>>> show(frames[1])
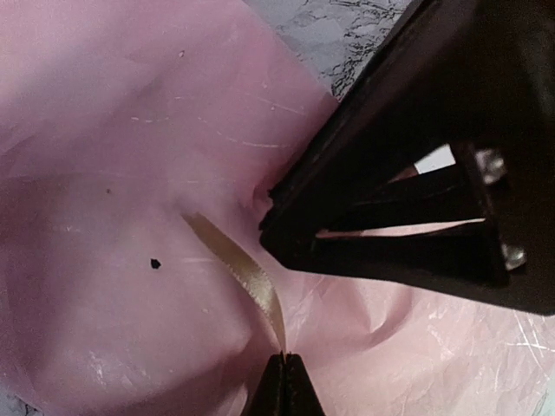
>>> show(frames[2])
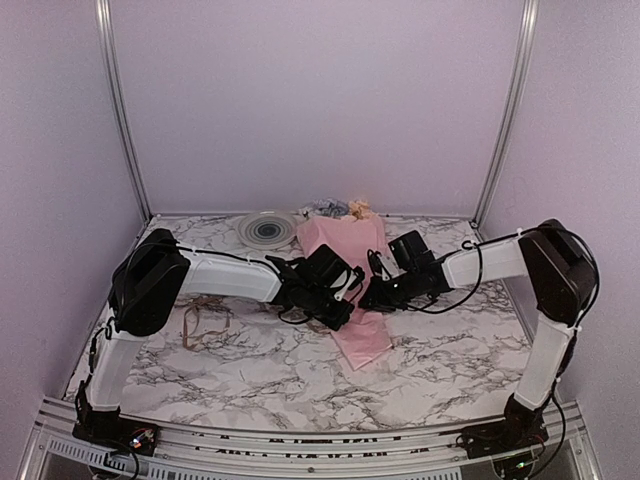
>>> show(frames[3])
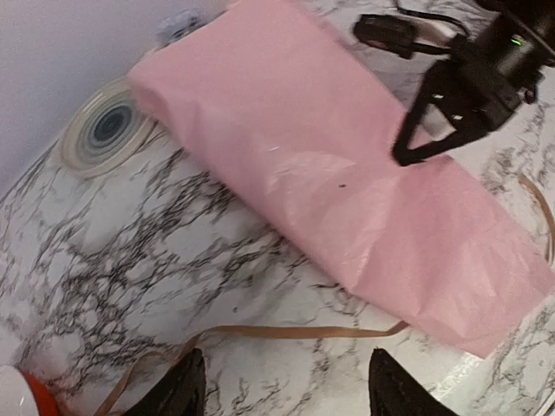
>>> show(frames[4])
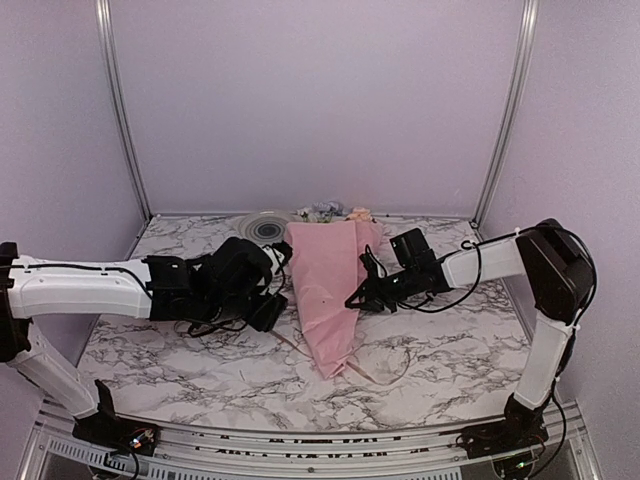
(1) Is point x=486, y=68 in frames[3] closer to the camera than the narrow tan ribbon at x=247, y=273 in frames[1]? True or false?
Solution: False
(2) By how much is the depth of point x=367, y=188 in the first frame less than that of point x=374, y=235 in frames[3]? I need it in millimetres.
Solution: 176
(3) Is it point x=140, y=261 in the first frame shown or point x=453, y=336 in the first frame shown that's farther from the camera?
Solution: point x=453, y=336 in the first frame shown
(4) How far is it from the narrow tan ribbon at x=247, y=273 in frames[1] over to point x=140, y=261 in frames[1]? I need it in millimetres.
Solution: 34
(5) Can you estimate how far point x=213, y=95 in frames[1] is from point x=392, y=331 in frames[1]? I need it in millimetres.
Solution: 118
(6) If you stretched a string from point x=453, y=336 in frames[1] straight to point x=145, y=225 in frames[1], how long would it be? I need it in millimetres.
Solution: 140
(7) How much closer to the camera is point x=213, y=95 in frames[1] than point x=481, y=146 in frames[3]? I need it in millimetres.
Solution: 170
